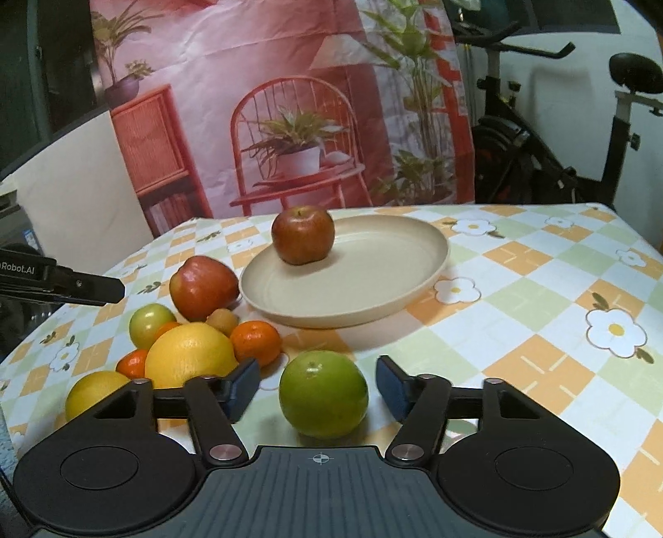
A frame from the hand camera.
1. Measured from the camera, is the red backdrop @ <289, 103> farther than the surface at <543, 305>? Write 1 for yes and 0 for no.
1
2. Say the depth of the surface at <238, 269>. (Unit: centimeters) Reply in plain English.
The surface at <238, 269> is at a depth of 37.6 centimeters.
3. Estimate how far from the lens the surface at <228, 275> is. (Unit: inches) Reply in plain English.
From where the picture was taken, the surface at <228, 275> is about 10.6 inches away.
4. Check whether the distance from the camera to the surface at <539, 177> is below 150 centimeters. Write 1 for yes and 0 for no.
1
